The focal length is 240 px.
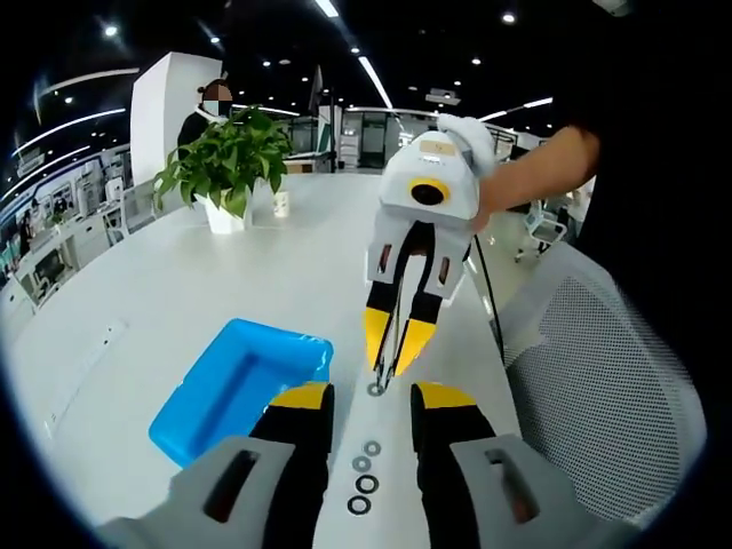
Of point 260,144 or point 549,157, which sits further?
point 260,144

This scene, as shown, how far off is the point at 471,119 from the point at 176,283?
52.4 centimetres

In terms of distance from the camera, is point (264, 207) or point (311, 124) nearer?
point (264, 207)

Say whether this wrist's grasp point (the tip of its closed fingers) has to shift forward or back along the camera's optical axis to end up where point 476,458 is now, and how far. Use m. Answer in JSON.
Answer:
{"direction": "back", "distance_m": 0.068}

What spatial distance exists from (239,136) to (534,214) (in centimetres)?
253.7

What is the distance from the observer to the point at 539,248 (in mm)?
2126

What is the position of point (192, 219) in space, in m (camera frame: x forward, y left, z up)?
(0.716, 0.671, 0.212)

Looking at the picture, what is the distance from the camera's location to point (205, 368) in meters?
0.18

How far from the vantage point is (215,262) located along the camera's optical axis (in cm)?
44.2

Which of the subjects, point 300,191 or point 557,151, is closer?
point 557,151

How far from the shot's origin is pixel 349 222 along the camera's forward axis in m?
0.68

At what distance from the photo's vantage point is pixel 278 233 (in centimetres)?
58.2

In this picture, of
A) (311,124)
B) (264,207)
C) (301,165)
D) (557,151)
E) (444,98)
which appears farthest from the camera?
(311,124)

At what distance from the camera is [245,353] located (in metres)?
0.24

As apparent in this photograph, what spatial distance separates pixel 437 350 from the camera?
281 mm

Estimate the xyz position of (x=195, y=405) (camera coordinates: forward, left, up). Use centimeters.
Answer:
(15.8, 16.5, -12.3)

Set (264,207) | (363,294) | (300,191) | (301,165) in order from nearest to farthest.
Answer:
1. (363,294)
2. (264,207)
3. (300,191)
4. (301,165)

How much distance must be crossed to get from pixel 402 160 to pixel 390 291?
97 millimetres

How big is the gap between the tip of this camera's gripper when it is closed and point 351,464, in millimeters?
113

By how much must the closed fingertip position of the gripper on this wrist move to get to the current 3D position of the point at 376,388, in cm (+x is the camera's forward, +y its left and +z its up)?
(11.4, -0.4, -5.8)

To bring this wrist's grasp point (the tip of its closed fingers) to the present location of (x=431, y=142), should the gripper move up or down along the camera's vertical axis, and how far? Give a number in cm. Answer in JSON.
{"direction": "up", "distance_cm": 14.9}

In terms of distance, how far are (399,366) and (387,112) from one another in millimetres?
6343

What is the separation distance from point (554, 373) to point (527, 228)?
7.819 feet

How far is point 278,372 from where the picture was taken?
0.779ft

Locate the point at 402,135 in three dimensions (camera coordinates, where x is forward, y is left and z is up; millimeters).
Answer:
(5216, -789, 3444)

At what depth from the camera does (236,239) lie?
0.55 m

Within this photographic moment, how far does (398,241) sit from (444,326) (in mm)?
177
